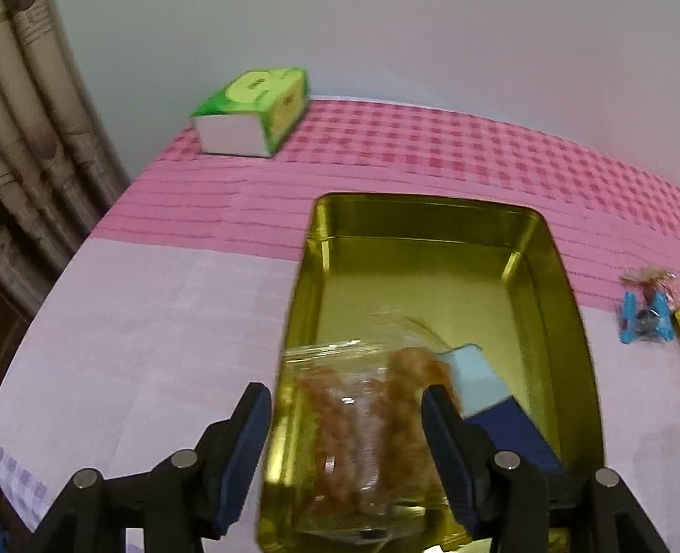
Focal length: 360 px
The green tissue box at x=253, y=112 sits 331 millimetres from the camera.
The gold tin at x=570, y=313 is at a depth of 190 millimetres.
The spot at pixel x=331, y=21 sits 380 millimetres from the camera.
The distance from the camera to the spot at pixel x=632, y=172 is 360 millimetres.
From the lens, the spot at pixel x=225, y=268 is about 280 millimetres away.
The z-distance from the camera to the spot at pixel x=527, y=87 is 370 millimetres.
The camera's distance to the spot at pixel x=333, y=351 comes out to 182 millimetres.
